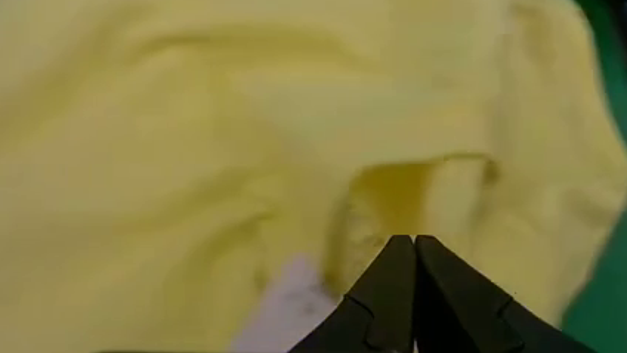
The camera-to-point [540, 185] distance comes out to 7in.
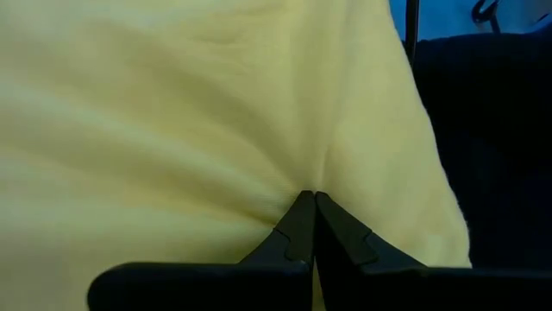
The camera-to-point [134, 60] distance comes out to 4in.
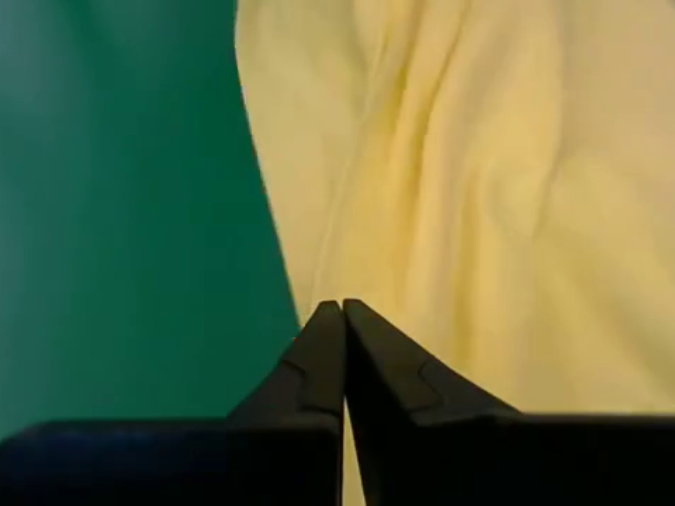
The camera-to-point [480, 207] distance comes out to 8in.
